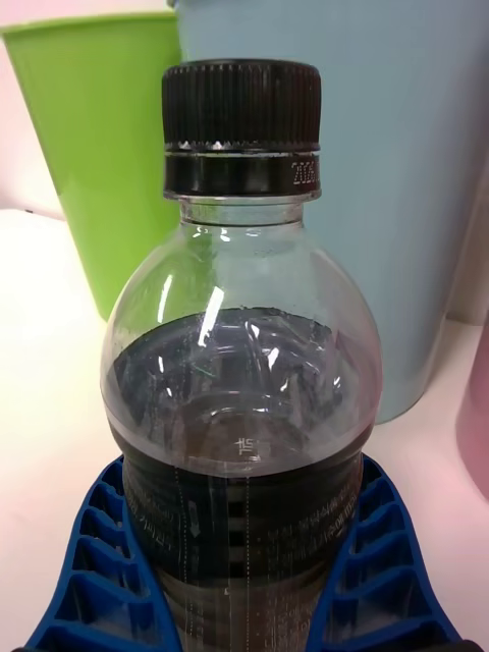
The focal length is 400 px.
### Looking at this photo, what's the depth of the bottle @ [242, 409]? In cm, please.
8.0 cm

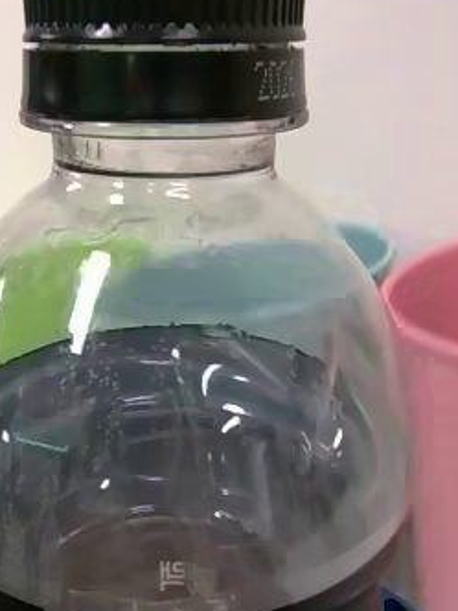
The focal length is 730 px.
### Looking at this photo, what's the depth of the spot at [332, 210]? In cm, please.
45.4 cm

